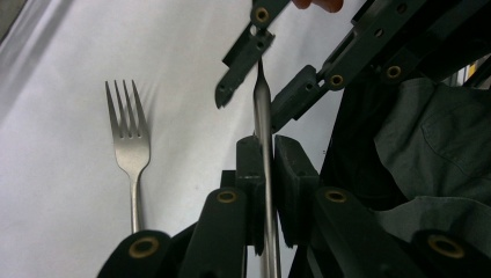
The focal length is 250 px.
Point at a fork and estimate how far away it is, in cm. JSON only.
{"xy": [130, 136], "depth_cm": 17.9}
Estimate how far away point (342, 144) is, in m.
0.292
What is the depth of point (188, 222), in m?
0.179
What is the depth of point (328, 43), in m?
0.226
